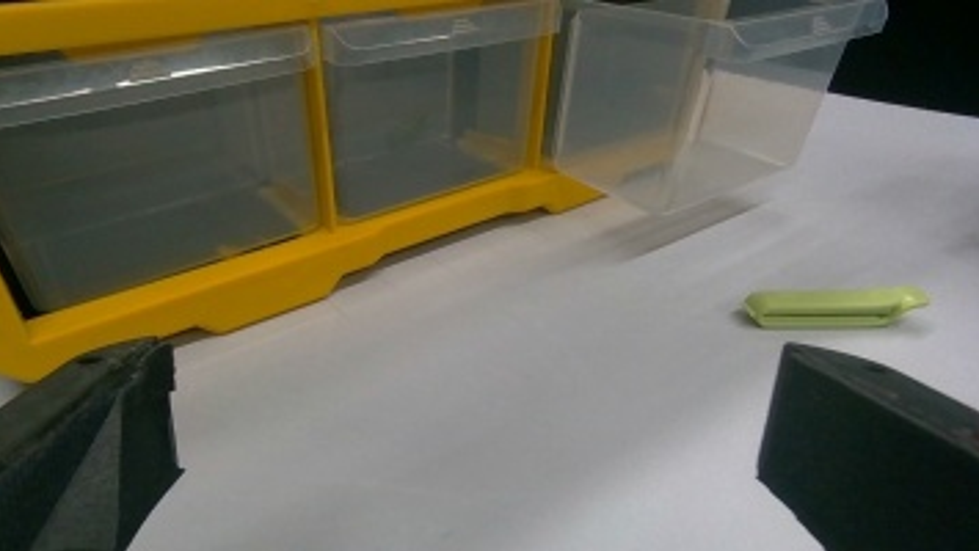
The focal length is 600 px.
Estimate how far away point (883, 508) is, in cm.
7.0
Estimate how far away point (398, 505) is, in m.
0.172
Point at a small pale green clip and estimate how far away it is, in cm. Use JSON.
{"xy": [798, 309], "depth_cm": 23.6}
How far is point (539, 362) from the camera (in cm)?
22.7
